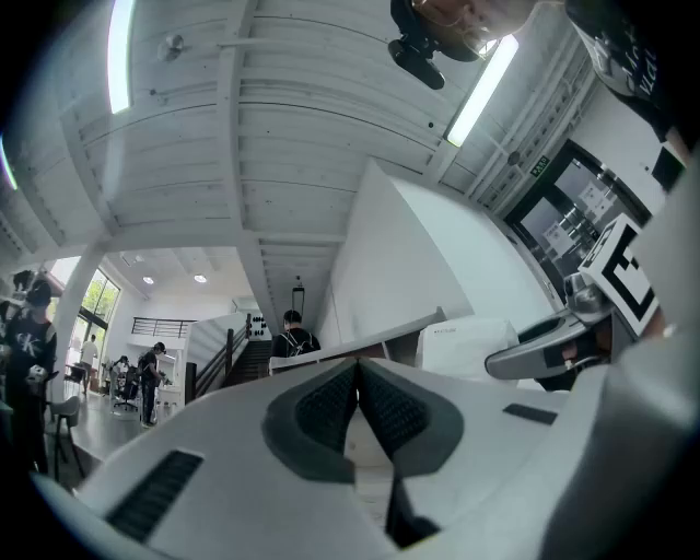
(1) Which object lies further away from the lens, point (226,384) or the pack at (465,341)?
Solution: point (226,384)
